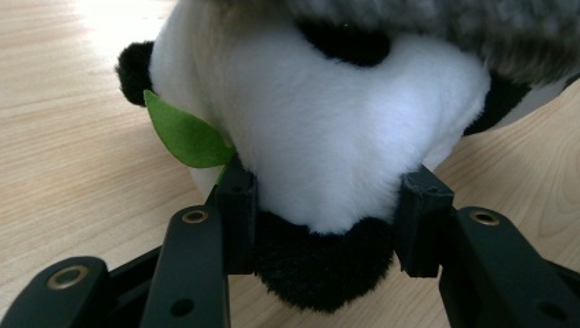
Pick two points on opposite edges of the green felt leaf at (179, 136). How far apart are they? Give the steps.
True span ~ 1.8 cm
Edges: (170, 151), (194, 115)
Span in pixels = sqrt((194 - 170)**2 + (151 - 115)**2) = 43 px
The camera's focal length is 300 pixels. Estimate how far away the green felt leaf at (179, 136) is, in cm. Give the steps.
Distance = focal length * true span / span in pixels = 300 * 1.8 / 43 = 12.6 cm
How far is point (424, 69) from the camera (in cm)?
8.6
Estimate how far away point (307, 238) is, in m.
0.091
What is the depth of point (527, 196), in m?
0.192
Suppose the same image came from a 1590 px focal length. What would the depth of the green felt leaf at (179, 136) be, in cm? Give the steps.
Distance = focal length * true span / span in pixels = 1590 * 1.8 / 43 = 66.6 cm
